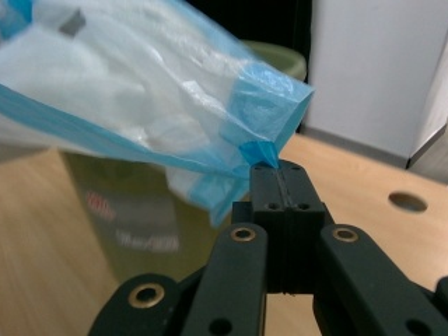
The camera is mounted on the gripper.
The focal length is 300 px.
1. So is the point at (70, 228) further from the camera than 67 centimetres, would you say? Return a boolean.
false
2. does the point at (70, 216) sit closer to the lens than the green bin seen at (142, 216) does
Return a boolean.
false
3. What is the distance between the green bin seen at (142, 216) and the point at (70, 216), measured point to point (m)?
~0.23 metres
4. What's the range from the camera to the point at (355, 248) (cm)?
~6 centimetres
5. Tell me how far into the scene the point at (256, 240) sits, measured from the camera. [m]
~0.07 metres
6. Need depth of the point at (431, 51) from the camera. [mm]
~1392 millimetres
